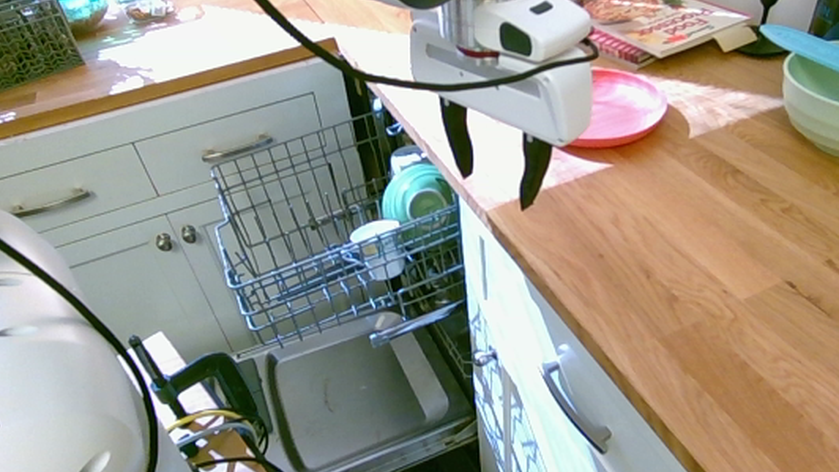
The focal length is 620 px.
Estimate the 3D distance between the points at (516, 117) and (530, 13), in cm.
9.7
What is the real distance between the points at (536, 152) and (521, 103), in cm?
5.2
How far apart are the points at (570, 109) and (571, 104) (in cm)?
0.4
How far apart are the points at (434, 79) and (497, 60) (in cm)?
9.7
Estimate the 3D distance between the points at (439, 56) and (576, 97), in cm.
15.6
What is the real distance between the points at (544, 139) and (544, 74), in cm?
8.3
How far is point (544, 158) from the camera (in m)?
0.59
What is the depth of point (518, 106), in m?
0.55
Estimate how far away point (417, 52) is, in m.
0.62
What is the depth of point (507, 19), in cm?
48.7
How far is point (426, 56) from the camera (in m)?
0.61
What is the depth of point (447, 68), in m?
0.59
